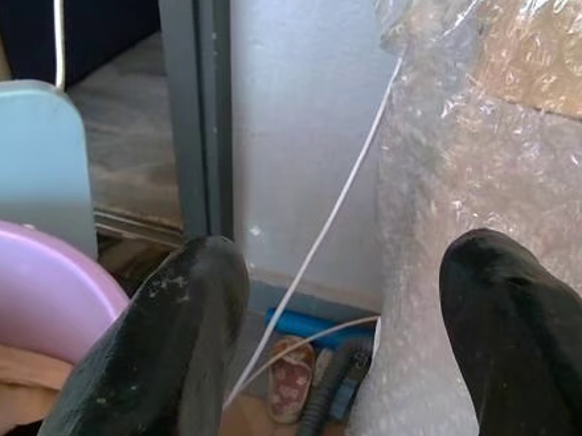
Q1. What is the true 3D distance from the bubble wrap seen at <572, 114> to the surface at <552, 148>?
A1. ~0.01 m

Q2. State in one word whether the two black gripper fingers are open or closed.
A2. Open

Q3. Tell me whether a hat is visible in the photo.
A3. No, there's no hat.

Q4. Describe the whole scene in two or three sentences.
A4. Two black gripper fingers reach into a cluttered corner beside a grey frame and a pale wall. A large item covered in clear bubble wrap stands on the right, and a rounded pink-purple container is on the left. A white cable runs down the middle towards a patterned slipper, a dark ribbed hose and a blue object on the floor.

Q5. Which lies at a shorter distance from the camera: the bubble wrap seen at <572, 114> or the surface at <298, 328>?
A5. the bubble wrap seen at <572, 114>

